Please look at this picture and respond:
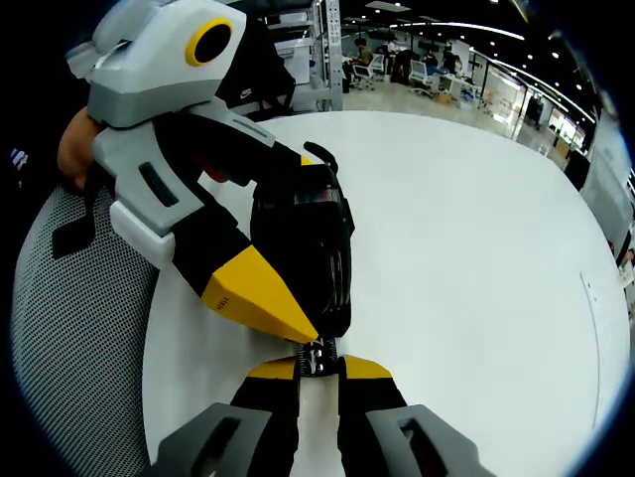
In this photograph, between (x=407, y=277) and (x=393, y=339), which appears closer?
(x=393, y=339)

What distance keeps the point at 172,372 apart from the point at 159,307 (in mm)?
64

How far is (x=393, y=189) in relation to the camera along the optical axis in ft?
0.692

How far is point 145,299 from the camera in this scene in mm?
170

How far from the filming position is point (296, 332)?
3.69 inches

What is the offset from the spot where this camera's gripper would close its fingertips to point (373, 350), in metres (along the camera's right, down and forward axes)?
(0.032, 0.004, 0.002)

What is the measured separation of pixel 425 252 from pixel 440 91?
13.968 ft

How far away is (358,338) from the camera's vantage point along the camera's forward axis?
134 mm

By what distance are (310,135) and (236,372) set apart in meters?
0.338

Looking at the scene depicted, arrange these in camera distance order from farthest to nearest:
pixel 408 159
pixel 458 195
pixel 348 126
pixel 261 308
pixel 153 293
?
pixel 348 126 → pixel 408 159 → pixel 458 195 → pixel 153 293 → pixel 261 308

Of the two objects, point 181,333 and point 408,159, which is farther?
point 408,159

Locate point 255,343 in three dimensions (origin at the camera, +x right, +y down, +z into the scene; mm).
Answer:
(-46, 65, 136)

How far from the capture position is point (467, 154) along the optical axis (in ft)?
0.859

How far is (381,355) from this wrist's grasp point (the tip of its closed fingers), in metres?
0.038

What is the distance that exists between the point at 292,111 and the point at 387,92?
3109mm

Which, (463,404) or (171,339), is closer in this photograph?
(463,404)

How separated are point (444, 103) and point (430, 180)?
13.577 ft

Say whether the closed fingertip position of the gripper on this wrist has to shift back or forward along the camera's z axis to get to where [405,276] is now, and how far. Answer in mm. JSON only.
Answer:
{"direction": "forward", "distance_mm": 31}

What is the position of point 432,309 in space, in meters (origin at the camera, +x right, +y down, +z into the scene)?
(0.085, 0.043, 0.139)

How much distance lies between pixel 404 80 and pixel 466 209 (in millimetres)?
4619

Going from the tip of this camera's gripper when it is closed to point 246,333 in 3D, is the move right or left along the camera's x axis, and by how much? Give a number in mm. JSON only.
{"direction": "left", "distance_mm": 58}

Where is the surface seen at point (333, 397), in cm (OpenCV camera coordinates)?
(0.9, 9.4, 11.3)

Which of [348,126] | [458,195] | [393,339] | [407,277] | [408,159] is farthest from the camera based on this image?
[348,126]

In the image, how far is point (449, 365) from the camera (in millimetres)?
115

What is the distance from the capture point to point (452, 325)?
130 mm

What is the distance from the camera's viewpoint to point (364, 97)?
2.581 metres

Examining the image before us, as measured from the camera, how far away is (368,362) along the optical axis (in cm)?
9.4
